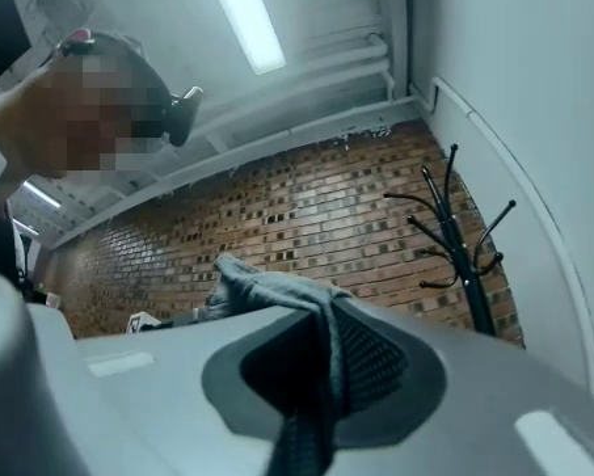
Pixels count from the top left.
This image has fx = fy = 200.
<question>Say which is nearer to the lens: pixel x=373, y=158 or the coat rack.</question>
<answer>the coat rack</answer>
